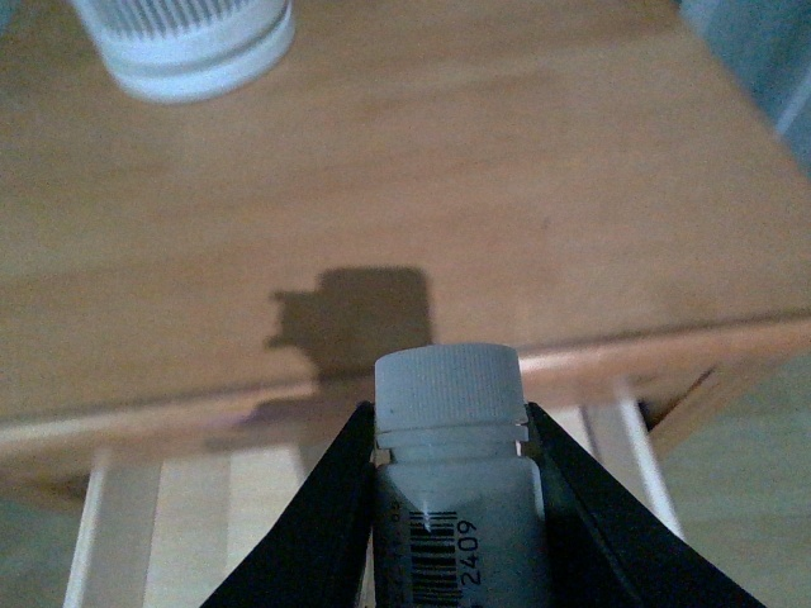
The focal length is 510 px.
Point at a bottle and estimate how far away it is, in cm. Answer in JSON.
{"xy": [460, 538], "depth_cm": 7.4}
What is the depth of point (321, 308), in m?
0.212
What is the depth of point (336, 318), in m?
0.209
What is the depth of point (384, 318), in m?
0.206
